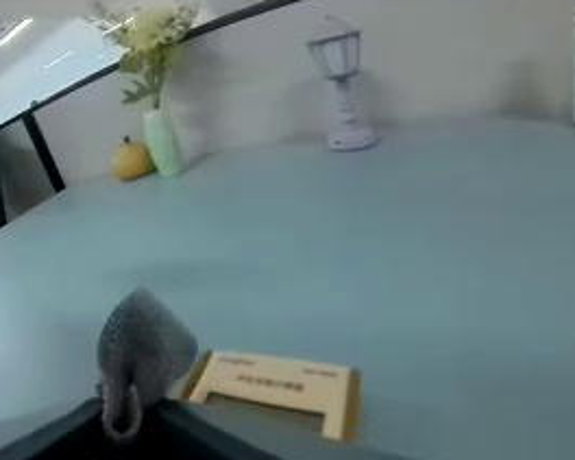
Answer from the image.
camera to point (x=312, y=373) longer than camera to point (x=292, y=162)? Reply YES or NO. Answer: NO
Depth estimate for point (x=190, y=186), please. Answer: approx. 51.2 cm
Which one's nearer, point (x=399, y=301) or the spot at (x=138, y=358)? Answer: the spot at (x=138, y=358)
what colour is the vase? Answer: pale green
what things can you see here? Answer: a vase of flowers, a small pumpkin, a lamp, a tan device with a screen, and a grey textured gripper tip
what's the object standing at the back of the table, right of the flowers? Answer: a small white lantern-style lamp
